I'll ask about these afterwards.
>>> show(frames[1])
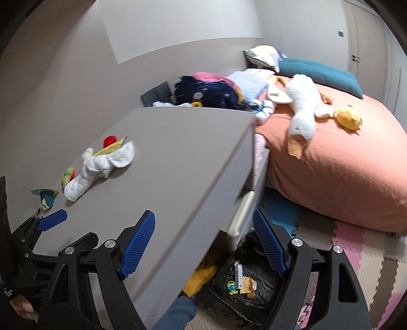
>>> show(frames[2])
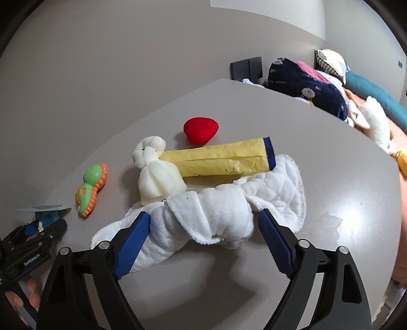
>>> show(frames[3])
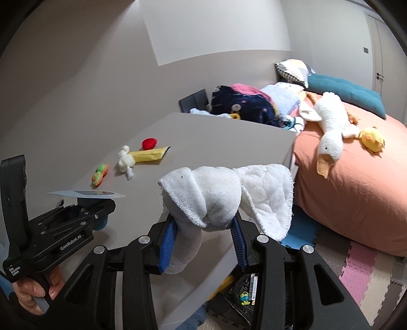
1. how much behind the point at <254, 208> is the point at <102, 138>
13.2 inches
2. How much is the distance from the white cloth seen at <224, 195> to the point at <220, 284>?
11.0 inches
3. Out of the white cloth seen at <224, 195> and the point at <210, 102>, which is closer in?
the white cloth seen at <224, 195>
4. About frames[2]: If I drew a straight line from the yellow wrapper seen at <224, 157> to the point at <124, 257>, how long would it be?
4.7 inches
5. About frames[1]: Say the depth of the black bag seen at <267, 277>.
25.1 inches
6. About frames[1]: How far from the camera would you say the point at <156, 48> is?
21.1 inches
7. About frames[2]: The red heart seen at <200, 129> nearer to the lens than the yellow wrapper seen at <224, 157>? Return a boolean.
false
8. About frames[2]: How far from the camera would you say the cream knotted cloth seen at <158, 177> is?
5.3 inches
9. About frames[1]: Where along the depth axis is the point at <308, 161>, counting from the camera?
24.4 inches
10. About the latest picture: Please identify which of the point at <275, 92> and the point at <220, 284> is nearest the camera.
the point at <220, 284>
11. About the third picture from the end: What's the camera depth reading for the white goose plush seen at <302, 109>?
26.5 inches
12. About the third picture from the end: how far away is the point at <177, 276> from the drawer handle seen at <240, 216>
13.1 inches
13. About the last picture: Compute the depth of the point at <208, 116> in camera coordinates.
20.2 inches
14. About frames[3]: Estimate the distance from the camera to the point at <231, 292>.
20.0 inches
